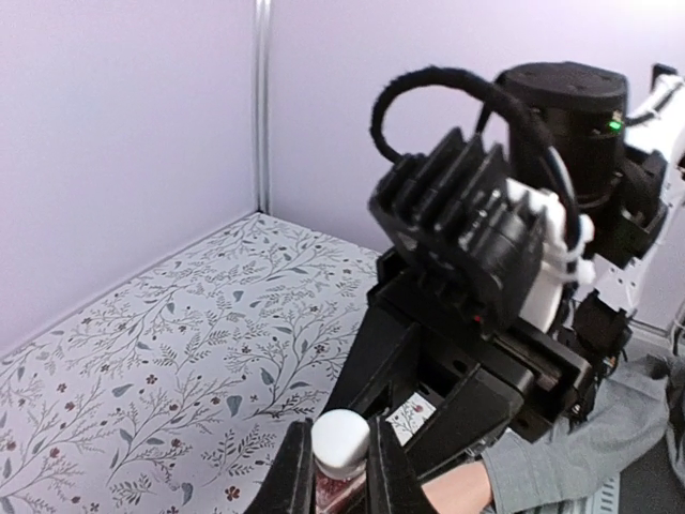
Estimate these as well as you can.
viewer distance to the spot at pixel (195,296) (inches) = 23.3
viewer distance to the spot at pixel (314,213) (inches) = 34.5
viewer distance to the spot at pixel (573,255) (inches) = 3.5
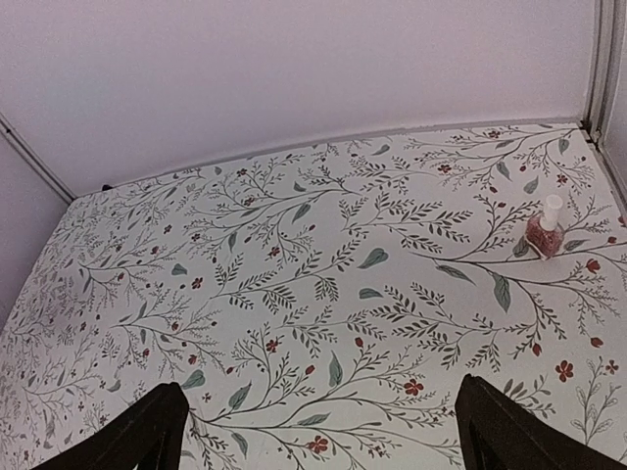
viewer distance to the spot at pixel (443,440) (inches) = 8.1
viewer distance to the spot at pixel (124,167) (inches) = 25.6
viewer distance to the spot at pixel (494,374) (inches) = 8.7
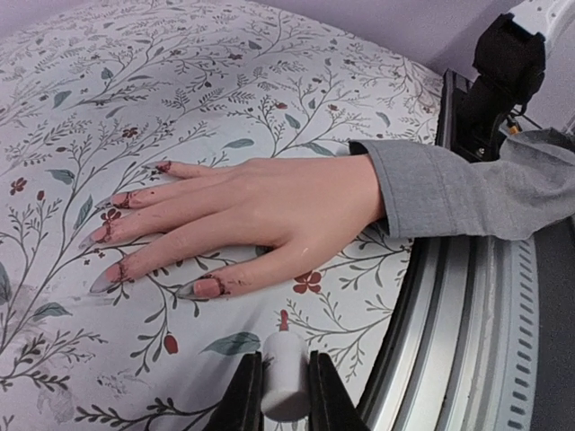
viewer distance to the spot at pixel (76,397) (inches) = 4.3
viewer distance to the spot at pixel (430,18) (inches) = 17.4
viewer distance to the spot at pixel (510,271) (inches) = 8.3
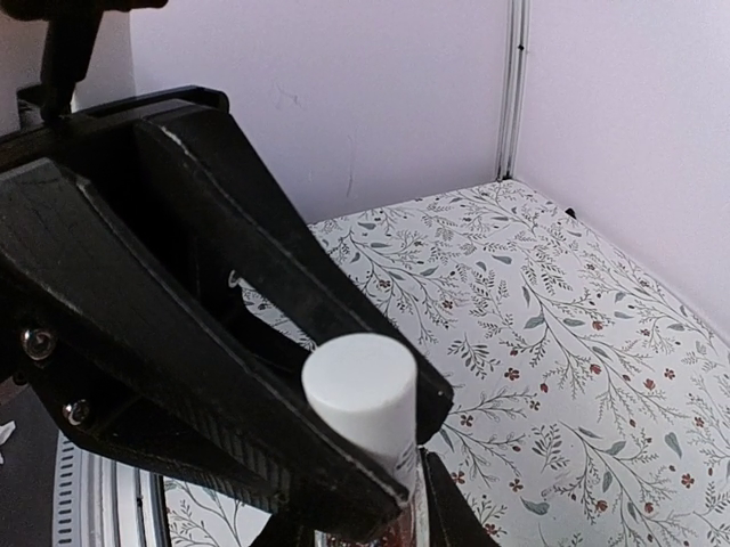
viewer distance to the spot at pixel (65,450) (inches) = 12.4
viewer distance to the spot at pixel (633,127) (inches) = 19.0
viewer distance to the spot at pixel (193,179) (inches) = 2.4
